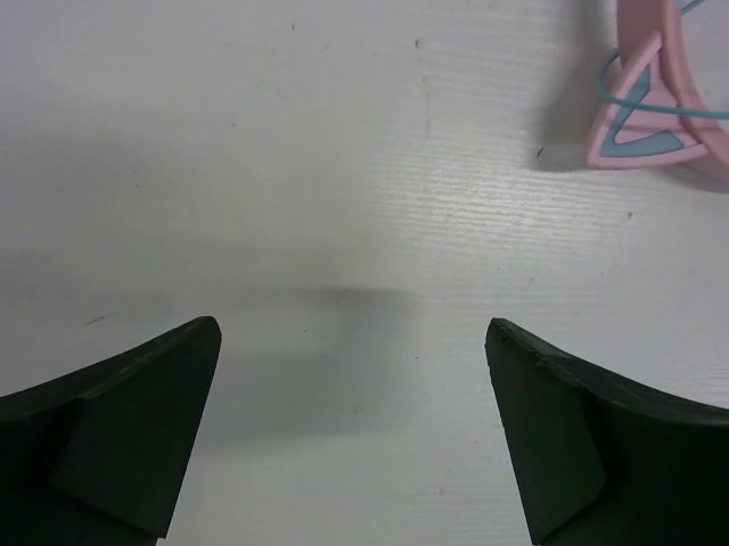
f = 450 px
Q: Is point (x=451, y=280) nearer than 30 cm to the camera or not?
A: yes
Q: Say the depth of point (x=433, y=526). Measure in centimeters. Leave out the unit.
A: 21.6
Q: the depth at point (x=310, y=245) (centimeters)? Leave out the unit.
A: 18.8
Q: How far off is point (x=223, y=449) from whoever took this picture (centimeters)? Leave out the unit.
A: 19.6
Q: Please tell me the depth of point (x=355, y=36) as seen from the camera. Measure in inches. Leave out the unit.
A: 7.0
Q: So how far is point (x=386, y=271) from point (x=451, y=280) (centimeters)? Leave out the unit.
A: 3.0
